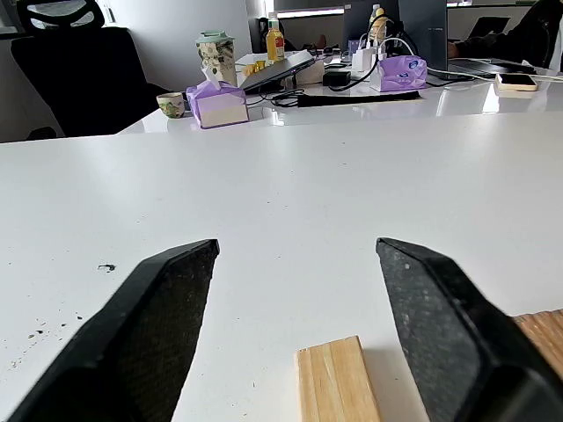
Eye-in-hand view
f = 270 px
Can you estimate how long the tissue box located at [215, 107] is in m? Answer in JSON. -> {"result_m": 0.126}
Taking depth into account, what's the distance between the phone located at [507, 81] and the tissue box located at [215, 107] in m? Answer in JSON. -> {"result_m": 0.740}
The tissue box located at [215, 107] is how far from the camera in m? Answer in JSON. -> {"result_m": 0.559}
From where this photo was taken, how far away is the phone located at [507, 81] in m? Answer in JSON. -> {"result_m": 0.686}
